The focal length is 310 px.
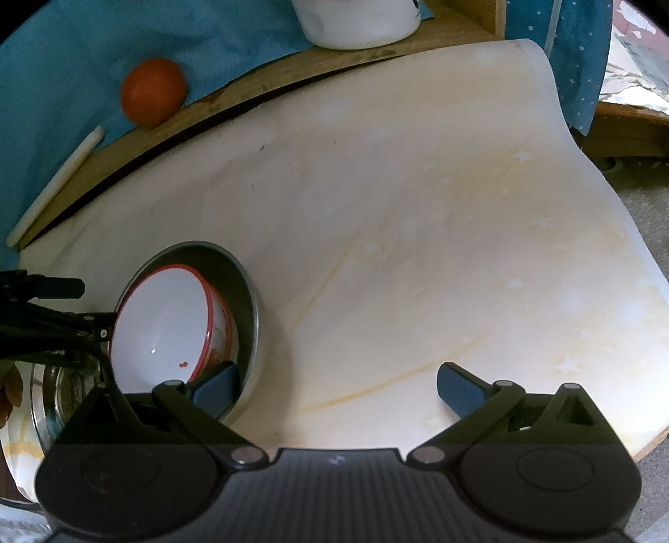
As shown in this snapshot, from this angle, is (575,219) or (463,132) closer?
(575,219)

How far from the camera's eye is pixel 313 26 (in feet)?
0.617

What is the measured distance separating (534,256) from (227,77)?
294 mm

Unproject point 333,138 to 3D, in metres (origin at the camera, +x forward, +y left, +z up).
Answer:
(0.243, 0.000, 0.128)

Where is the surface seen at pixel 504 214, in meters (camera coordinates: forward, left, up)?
(0.176, -0.114, 0.048)

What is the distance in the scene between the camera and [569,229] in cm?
15.9

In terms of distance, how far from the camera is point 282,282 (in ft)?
0.645

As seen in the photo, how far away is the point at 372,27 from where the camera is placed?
178 millimetres

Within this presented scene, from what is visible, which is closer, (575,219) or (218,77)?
(575,219)

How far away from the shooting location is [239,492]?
0.145 feet

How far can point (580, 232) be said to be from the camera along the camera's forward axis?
15.6 cm

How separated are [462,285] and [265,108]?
0.813 feet

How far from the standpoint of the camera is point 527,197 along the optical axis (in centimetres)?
17.6

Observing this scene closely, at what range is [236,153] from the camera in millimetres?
269

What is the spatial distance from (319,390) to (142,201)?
28.2 cm

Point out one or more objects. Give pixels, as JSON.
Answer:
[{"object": "white bowl", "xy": [163, 326]}, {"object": "steel bowl", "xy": [238, 287]}, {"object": "steel plate", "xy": [62, 396]}]

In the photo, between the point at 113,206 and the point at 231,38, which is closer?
the point at 231,38

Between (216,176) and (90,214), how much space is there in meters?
0.215
